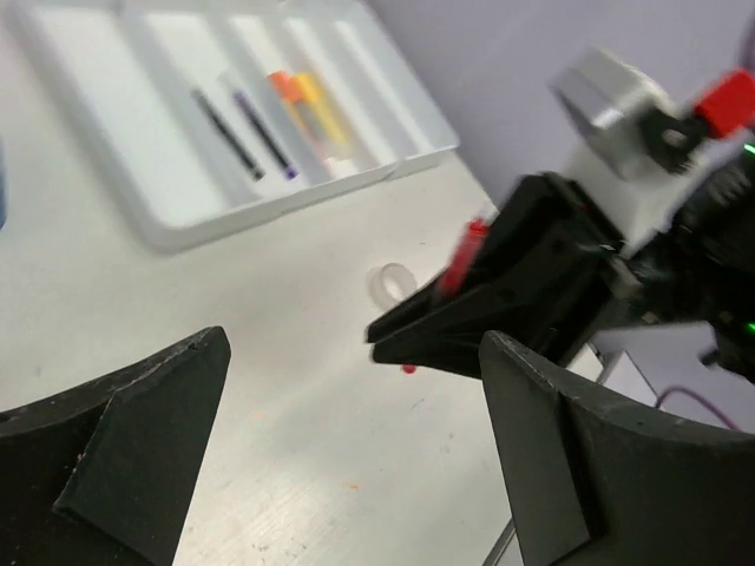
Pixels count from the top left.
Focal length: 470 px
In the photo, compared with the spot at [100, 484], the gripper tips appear higher.
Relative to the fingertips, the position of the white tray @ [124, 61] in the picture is higher.
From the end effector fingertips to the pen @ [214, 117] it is 41 centimeters.
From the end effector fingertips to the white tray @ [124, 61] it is 45 centimeters.
